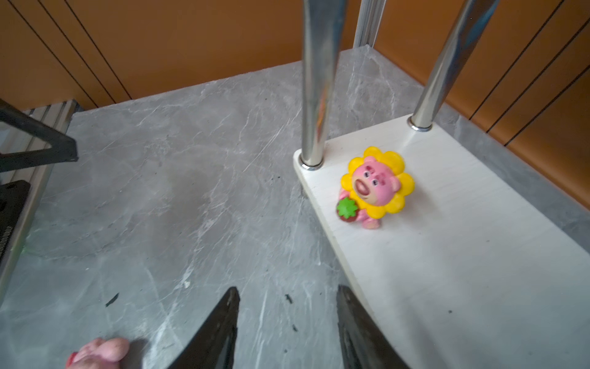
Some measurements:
<question>tool tip to the smooth glossy plastic figurine at <375, 183>, distance please
(A) 2 in
(B) 1 in
(C) 4 in</question>
<answer>C</answer>
<question>Gripper-to-pink figurine at <101, 354> alignment offset, please.
(A) right: 6 in, down: 5 in
(B) right: 6 in, up: 5 in
(C) left: 6 in, up: 5 in
(D) left: 6 in, down: 5 in</question>
<answer>D</answer>
<question>How far off is the pink figurine at <101, 354> from whoever took this picture?
(A) 7 in
(B) 12 in</question>
<answer>A</answer>
